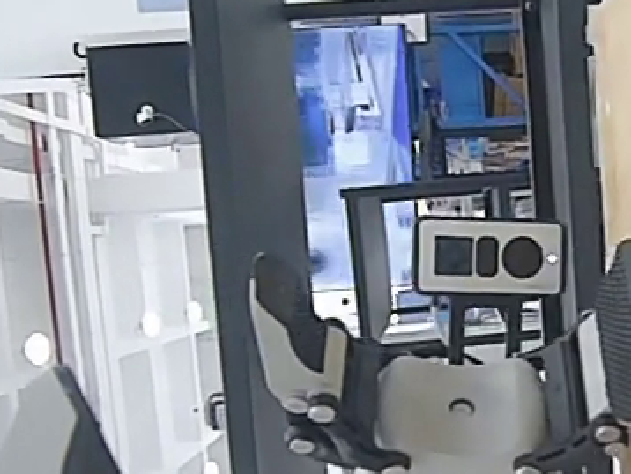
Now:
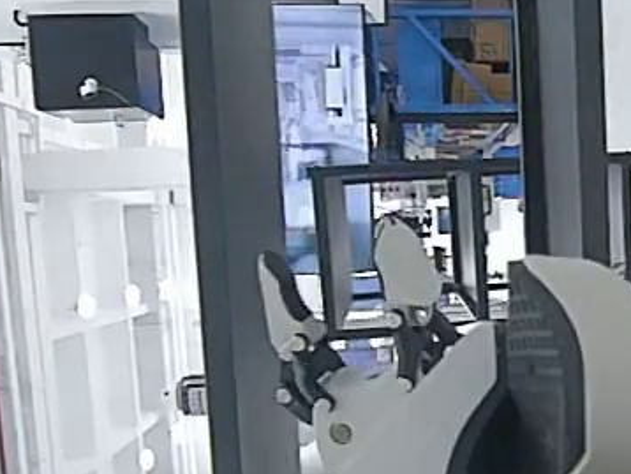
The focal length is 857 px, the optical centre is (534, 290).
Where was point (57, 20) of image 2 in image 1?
[113, 51]
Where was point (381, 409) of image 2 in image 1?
hidden
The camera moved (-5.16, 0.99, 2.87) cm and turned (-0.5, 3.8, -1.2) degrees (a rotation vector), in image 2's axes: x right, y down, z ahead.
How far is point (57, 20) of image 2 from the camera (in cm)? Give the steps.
Match in image 1: (113, 51)
Lens distortion: too large to triangulate
Depth by eye ≈ 314.8 cm
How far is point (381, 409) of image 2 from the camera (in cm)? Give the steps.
Match in image 1: hidden, so can't triangulate
Depth by eye ≈ 42.0 cm
